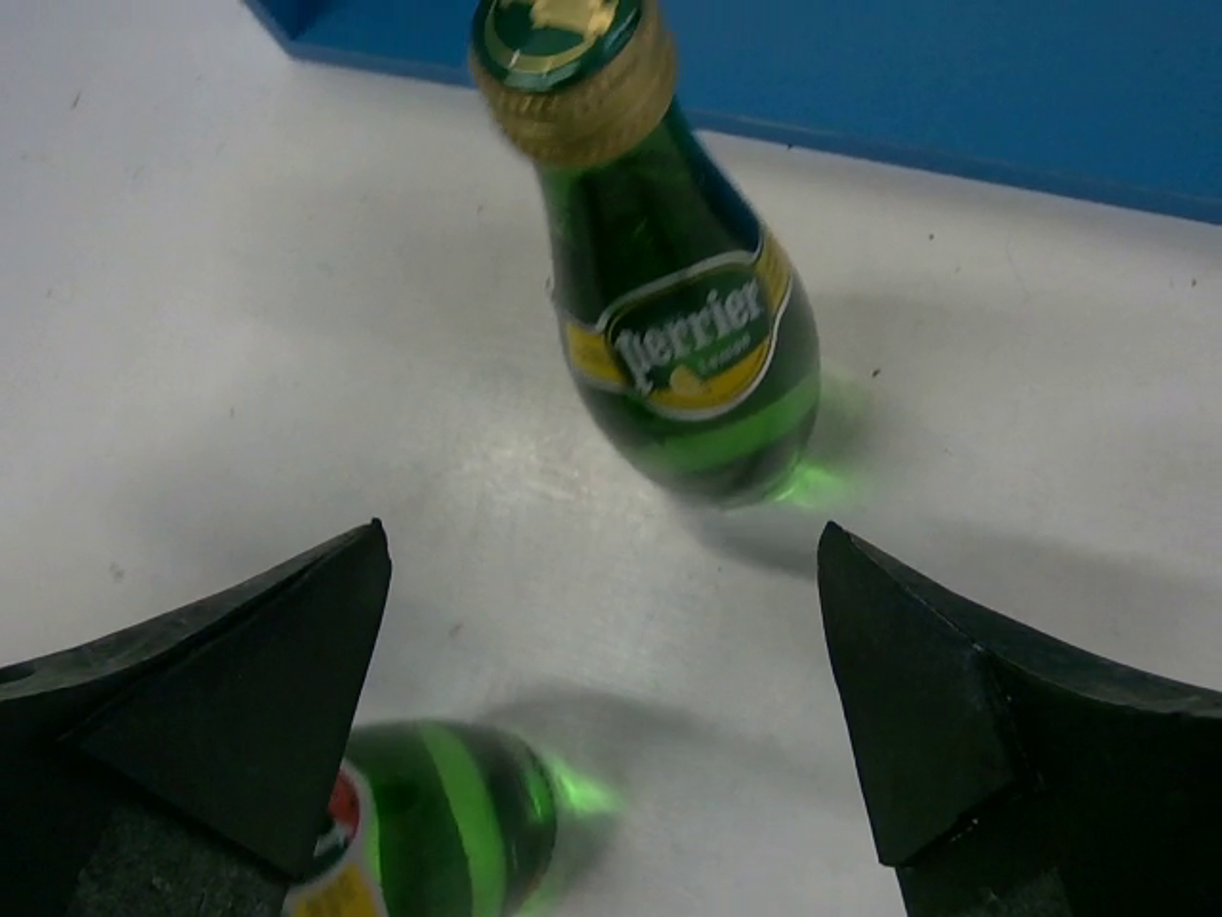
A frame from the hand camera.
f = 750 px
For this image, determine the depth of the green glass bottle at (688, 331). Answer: around 15.0cm
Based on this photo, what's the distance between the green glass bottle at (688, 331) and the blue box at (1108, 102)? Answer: around 22.0cm
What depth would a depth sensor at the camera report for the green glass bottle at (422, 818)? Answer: around 18.2cm
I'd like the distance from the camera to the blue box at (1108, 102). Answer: around 26.4cm
